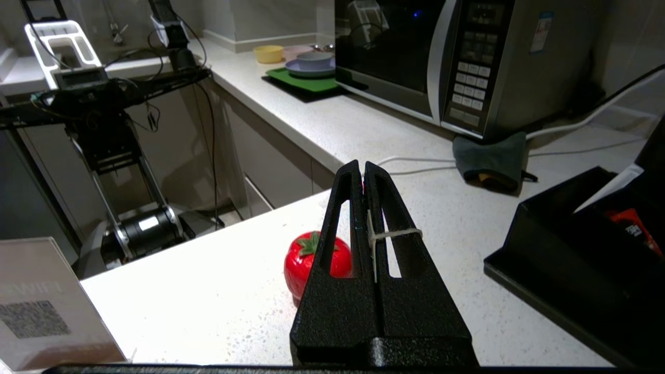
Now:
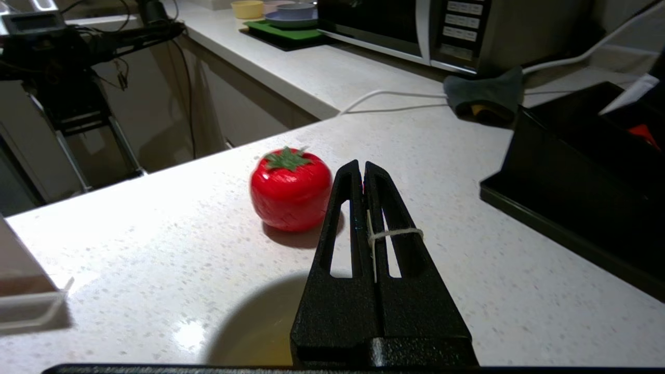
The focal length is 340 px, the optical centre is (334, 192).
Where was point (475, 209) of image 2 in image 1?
[479, 284]
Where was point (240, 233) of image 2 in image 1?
[274, 305]
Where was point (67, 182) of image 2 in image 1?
[95, 212]
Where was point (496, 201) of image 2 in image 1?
[498, 278]
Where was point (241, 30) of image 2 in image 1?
[262, 77]
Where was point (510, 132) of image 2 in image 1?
[514, 200]
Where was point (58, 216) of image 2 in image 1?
[116, 283]
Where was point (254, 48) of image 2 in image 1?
[275, 97]
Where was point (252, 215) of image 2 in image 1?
[283, 286]
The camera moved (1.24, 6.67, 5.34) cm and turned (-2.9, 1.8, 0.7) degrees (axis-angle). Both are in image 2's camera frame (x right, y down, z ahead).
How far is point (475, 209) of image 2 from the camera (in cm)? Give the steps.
In image 1: (479, 284)
Lens distortion: small
Without the rotation = (479, 284) rotated by (2.9, -1.8, -0.7) degrees = (466, 263)
Shift in y = 263 - 209 = 54 px
Pixels from centre = 263 - 192 = 71 px
Depth = (focal length * move down - pixels from centre * move ahead) / shift = (340 * 6.67 - 71 * 5.34) / 54 = (2267.8 - 379.14) / 54 = 1888.66 / 54 = 35.0 cm
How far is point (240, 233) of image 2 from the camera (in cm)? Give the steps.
In image 1: (274, 305)
Lens distortion: small
Without the rotation = (274, 305) rotated by (2.9, -1.8, -0.7) degrees = (265, 288)
Shift in y = 288 - 233 = 55 px
Pixels from centre = 288 - 192 = 96 px
Depth = (focal length * move down - pixels from centre * move ahead) / shift = (340 * 6.67 - 96 * 5.34) / 55 = (2267.8 - 512.64) / 55 = 1755.16 / 55 = 31.9 cm
